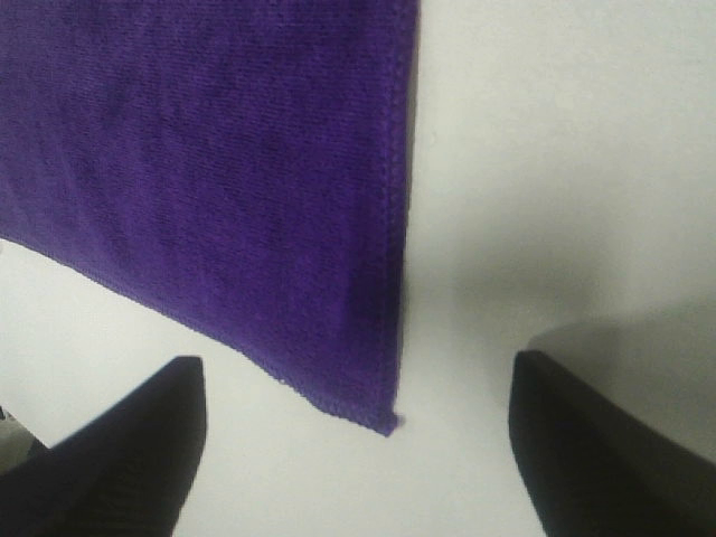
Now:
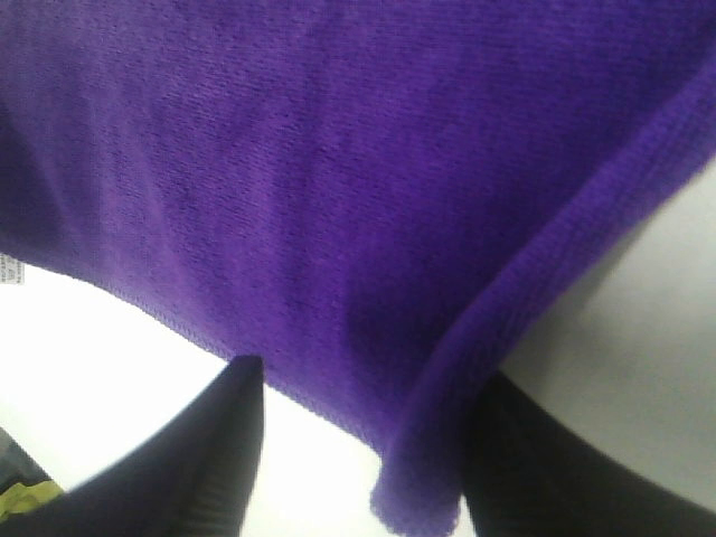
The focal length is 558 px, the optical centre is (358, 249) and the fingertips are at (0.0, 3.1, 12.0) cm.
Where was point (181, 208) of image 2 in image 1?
[86, 179]
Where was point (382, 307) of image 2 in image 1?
[217, 233]
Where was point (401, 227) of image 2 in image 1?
[218, 171]
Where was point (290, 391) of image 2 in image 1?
[171, 312]
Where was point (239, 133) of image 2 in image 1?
[114, 114]
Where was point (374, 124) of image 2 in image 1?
[190, 95]
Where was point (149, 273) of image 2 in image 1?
[74, 237]
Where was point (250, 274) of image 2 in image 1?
[136, 225]
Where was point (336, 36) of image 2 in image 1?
[160, 33]
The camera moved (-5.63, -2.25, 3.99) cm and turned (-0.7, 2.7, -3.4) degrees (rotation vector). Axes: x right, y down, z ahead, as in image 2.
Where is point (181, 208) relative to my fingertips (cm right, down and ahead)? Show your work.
Same point in image 1: (86, 179)
Lens distortion: small
Without the rotation = (86, 179) rotated by (0.7, -2.7, 3.4) degrees = (57, 153)
Parallax in x = 57 - 181 = -124 px
Pixels from centre = 57 - 358 = -301 px
Depth = (focal length * move right - pixels from centre * move ahead) / parallax = (558 * (-5.63) - (-301) * 3.99) / (-124) = (-3141.54 - (-1200.99)) / (-124) = -1940.55 / (-124) = 15.6 cm
Right of the camera = (x - centre x) * depth / focal length = (181 - 358) * 15.6 / 558 = -4.9 cm
Down from the camera = (y - centre y) * depth / focal length = (208 - 249) * 15.6 / 558 = -1.1 cm
From the fingertips = (right, down, depth) - fingertips = (-4.9, -1.1, 15.6) - (0.0, 3.1, 12.0) = (-4.9, -4.2, 3.6) cm
Would closing now pinch that exact spot? no
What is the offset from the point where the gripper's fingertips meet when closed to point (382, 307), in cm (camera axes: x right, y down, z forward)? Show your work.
Same point in image 1: (217, 233)
Lens distortion: small
Without the rotation = (217, 233) rotated by (0.7, -2.7, 3.4) degrees = (190, 217)
Parallax in x = 190 - 382 = -192 px
Pixels from centre = 190 - 358 = -168 px
Depth = (focal length * move right - pixels from centre * move ahead) / parallax = (558 * (-5.63) - (-168) * 3.99) / (-192) = (-3141.54 - (-670.32)) / (-192) = -2471.22 / (-192) = 12.9 cm
Right of the camera = (x - centre x) * depth / focal length = (382 - 358) * 12.9 / 558 = 0.6 cm
Down from the camera = (y - centre y) * depth / focal length = (307 - 249) * 12.9 / 558 = 1.3 cm
From the fingertips = (right, down, depth) - fingertips = (0.6, 1.3, 12.9) - (0.0, 3.1, 12.0) = (0.6, -1.8, 0.9) cm
Would closing now pinch that exact spot? maybe
